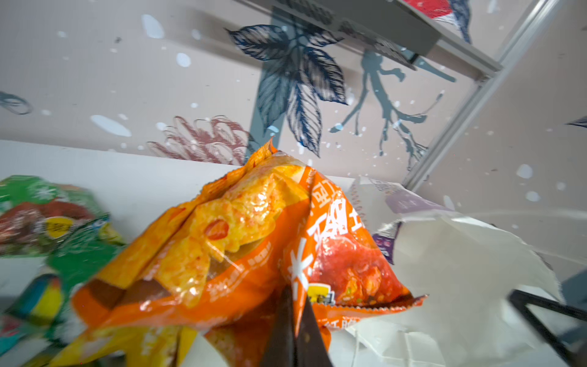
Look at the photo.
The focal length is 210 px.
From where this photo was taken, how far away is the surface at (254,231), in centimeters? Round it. 9 centimeters
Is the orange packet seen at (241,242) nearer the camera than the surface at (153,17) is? yes
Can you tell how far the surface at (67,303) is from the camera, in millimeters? 203 millimeters
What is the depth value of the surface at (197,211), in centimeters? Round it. 9 centimeters
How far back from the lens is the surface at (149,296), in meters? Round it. 0.07 meters
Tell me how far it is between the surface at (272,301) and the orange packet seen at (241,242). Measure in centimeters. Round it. 3 centimeters
